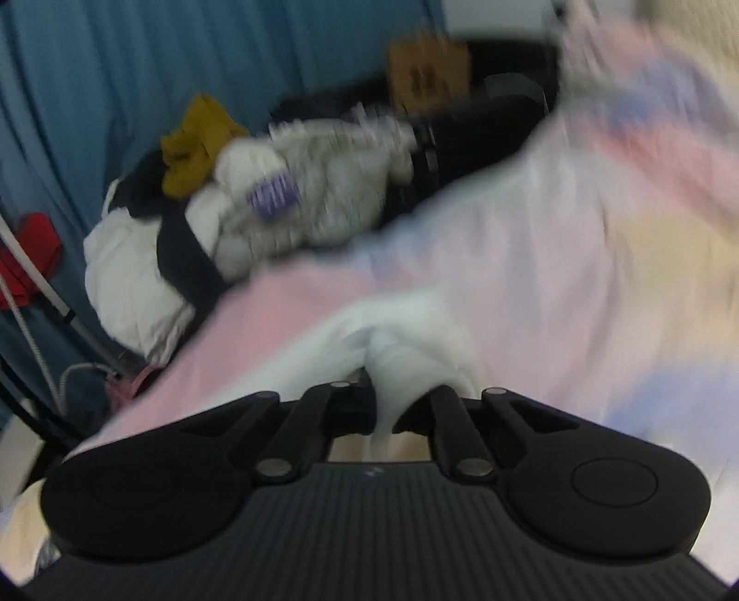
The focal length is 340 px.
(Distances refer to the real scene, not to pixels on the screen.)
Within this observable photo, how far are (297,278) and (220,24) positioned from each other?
1.121 meters

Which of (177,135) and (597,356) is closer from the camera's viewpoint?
(597,356)

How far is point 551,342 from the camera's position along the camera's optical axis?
0.260 m

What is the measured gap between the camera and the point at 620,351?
238mm

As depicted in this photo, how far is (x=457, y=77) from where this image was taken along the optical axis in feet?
3.445

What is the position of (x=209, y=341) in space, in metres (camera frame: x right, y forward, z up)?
(-0.162, 0.303, -0.047)

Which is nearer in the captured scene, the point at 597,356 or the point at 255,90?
the point at 597,356

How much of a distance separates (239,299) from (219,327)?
0.113ft

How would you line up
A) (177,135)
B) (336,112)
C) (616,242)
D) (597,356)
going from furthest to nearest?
(336,112), (177,135), (616,242), (597,356)

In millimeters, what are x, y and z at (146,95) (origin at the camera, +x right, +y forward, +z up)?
(-769, 814, 656)

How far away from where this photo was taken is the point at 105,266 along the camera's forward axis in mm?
675

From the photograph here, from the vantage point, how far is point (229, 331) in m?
0.297

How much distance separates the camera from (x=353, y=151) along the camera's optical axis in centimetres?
80.4

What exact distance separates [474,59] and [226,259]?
3.624ft

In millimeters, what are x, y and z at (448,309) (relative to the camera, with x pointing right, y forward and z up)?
(61, 293, -14)

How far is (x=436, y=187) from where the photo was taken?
0.859 metres

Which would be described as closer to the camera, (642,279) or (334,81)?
(642,279)

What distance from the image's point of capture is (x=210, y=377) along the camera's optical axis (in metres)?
0.274

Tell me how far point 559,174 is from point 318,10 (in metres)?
1.133

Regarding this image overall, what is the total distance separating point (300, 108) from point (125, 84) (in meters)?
0.642

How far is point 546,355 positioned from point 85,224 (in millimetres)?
1362

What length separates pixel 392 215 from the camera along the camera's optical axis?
85.0 cm

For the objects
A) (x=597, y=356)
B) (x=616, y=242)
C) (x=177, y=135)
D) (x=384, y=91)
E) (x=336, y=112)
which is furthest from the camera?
(x=384, y=91)
